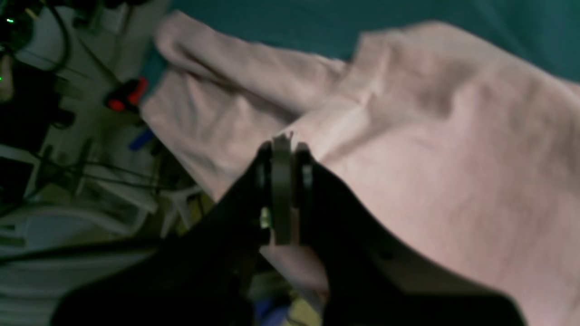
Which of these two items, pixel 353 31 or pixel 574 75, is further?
pixel 353 31

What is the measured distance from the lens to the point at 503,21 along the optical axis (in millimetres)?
156

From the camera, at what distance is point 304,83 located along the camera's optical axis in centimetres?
23.7

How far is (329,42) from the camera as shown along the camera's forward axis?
0.233m

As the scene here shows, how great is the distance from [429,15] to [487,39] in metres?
0.047

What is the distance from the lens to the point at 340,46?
22.5 cm

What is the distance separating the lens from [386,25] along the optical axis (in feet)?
0.674

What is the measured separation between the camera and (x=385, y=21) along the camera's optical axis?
20.7 centimetres

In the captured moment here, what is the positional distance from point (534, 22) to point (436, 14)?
61 mm

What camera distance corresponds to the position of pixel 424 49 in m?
0.185

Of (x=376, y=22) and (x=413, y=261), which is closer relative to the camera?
(x=413, y=261)

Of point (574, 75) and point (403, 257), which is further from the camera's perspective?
point (574, 75)

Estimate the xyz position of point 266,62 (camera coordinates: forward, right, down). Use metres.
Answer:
(0.269, -0.027, -0.109)

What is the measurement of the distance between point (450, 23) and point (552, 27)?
5.8 cm

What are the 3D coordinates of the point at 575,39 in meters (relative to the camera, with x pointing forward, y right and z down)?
(0.133, 0.157, -0.069)

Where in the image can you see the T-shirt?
(453,136)

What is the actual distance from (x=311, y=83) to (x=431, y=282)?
0.209 metres

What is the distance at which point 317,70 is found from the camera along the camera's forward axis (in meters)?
0.233
